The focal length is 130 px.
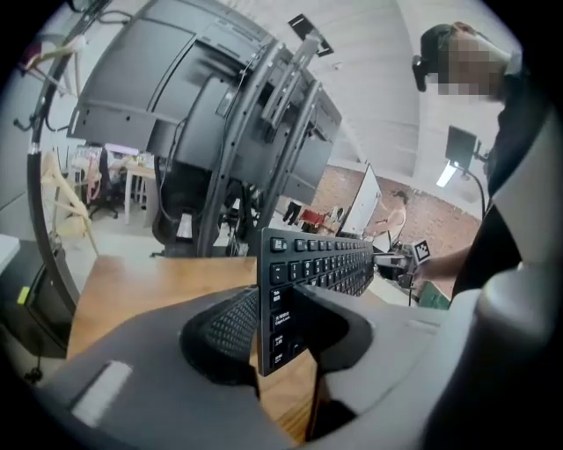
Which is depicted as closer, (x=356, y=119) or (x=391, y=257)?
(x=391, y=257)

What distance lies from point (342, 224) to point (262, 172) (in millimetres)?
1316

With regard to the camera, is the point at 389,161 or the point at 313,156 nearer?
the point at 313,156

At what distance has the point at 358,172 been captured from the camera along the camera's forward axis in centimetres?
349.4

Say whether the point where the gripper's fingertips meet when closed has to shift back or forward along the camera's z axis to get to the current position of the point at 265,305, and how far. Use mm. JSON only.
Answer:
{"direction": "back", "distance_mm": 19}

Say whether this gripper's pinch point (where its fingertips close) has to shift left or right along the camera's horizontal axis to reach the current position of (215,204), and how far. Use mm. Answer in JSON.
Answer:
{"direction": "left", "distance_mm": 186}

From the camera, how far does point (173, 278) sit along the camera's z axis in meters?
0.276

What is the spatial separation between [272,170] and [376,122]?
2759 mm

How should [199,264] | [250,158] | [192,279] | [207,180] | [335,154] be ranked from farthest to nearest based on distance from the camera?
[335,154] → [207,180] → [250,158] → [199,264] → [192,279]

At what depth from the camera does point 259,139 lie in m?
0.446

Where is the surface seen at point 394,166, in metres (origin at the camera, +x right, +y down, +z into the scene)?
(3.183, -1.586, 2.787)

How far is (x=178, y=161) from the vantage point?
0.326m

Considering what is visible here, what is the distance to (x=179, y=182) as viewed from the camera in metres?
0.699

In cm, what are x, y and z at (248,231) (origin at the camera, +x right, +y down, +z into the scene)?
(-28.7, 7.2, 124.8)

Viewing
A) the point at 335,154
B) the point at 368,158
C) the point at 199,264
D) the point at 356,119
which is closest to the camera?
the point at 199,264

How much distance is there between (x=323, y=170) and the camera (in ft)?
2.589

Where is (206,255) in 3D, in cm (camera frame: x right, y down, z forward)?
(-23.9, 10.4, 40.2)

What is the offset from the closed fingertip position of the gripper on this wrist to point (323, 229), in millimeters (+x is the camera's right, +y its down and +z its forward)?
(1315, 116, 3691)

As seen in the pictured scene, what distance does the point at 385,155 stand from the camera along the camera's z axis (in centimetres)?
257.7

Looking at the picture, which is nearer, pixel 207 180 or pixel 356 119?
pixel 207 180

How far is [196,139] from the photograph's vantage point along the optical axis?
0.328m

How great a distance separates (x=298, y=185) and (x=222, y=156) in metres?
0.442

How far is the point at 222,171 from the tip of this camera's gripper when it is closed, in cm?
33.7

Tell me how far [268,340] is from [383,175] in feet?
14.400

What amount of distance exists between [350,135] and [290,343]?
353.6 centimetres

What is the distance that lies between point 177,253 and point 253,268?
2.078ft

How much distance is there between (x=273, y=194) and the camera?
47.6 centimetres
